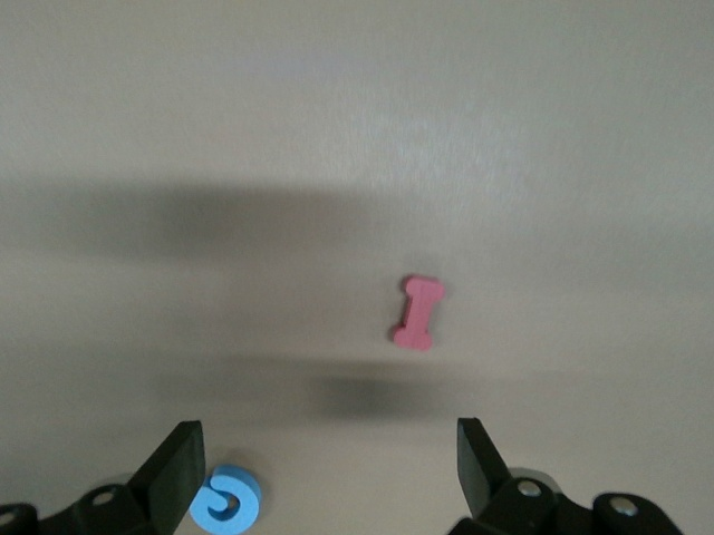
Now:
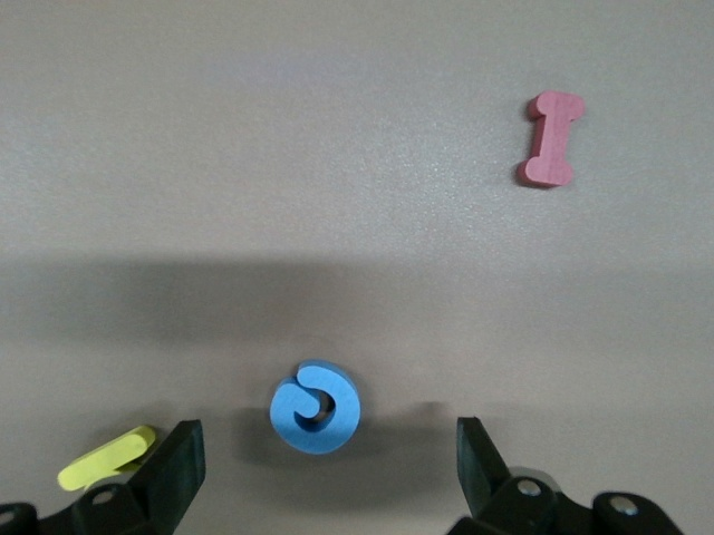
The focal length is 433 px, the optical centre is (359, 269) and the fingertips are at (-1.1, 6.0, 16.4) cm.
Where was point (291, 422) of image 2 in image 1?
[205, 514]
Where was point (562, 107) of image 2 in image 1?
[426, 292]
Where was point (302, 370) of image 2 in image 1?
[214, 478]
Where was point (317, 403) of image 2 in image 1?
[225, 501]
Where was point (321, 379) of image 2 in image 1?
[229, 484]
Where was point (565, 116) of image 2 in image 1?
[428, 299]
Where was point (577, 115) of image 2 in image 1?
[438, 298]
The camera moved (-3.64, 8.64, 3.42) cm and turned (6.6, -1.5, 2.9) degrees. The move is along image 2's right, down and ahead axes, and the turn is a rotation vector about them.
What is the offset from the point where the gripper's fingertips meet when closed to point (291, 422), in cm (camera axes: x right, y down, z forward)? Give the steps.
Match in image 1: (205, 514)
Lens distortion: small
Corrected for the turn = (205, 514) rotated by (-6.6, 1.5, -2.9) degrees = (221, 590)
Disparity in y = 590 - 422 = 168 px
Pixels from centre = 590 - 269 = 321 px
Depth = (focal length × move down - pixels from centre × move ahead) / disparity = (433 × 8.64 - 321 × 3.42) / 168 = (3741.12 - 1097.82) / 168 = 2643.3 / 168 = 15.7 cm
Right of the camera = (x - centre x) × depth / focal length = (291 - 359) × 15.7 / 433 = -2.5 cm
Down from the camera = (y - centre y) × depth / focal length = (422 - 269) × 15.7 / 433 = 5.5 cm
From the fingertips = (right, down, depth) - fingertips = (-2.5, 5.5, 15.7) - (-1.1, 6.0, 16.4) = (-1.4, -0.5, -0.7) cm
If I closed now, would that point be between the fingertips? yes
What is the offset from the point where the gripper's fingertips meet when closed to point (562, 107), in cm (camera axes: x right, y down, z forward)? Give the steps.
Match in image 1: (426, 292)
Lens distortion: small
Corrected for the turn = (426, 292) rotated by (-6.6, 1.5, -2.9) degrees = (441, 339)
Disparity in y = 339 - 107 = 232 px
Pixels from centre = 339 - 269 = 70 px
Depth = (focal length × move down - pixels from centre × move ahead) / disparity = (433 × 8.64 - 70 × 3.42) / 232 = (3741.12 - 239.4) / 232 = 3501.72 / 232 = 15.1 cm
Right of the camera = (x - centre x) × depth / focal length = (562 - 359) × 15.1 / 433 = 7.1 cm
Down from the camera = (y - centre y) × depth / focal length = (107 - 269) × 15.1 / 433 = -5.6 cm
From the fingertips = (right, down, depth) - fingertips = (7.1, -5.6, 15.1) - (-1.1, 6.0, 16.4) = (8.2, -11.6, -1.3) cm
If I closed now, would that point be between the fingertips? no
